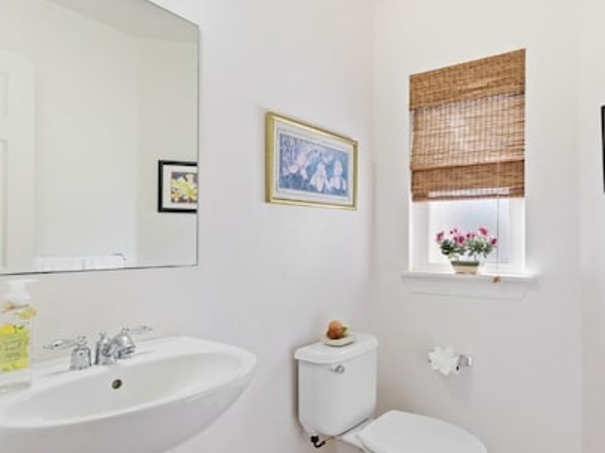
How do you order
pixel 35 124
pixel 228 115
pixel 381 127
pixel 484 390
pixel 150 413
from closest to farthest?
pixel 150 413 < pixel 35 124 < pixel 228 115 < pixel 484 390 < pixel 381 127

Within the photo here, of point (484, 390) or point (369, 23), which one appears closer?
point (484, 390)

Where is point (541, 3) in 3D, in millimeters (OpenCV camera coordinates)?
(1054, -983, 1750)

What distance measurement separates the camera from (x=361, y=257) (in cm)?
216

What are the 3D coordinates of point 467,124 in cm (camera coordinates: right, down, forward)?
(81, -50, 197)

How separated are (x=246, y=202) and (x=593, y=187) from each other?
4.48 feet

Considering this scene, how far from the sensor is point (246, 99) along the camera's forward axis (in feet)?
5.30

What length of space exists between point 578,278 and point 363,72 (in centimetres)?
145

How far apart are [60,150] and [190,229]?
0.40 m

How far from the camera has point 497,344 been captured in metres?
1.79

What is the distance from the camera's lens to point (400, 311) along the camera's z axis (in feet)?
6.94

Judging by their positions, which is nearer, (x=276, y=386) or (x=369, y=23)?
(x=276, y=386)

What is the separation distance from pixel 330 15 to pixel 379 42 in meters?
0.38

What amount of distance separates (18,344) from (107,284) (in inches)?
10.1

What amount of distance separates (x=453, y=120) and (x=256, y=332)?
1.36 metres

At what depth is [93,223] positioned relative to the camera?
1.25 metres

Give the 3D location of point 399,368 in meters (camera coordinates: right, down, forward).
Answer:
(0.51, 0.74, 2.10)

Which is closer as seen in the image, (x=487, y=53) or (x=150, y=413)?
(x=150, y=413)

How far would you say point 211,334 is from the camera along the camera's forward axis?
147 centimetres

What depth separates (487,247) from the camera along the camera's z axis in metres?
1.86

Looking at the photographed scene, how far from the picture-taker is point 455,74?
1.99 metres

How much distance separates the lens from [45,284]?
3.72 ft

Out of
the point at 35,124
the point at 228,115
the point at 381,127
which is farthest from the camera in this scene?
the point at 381,127
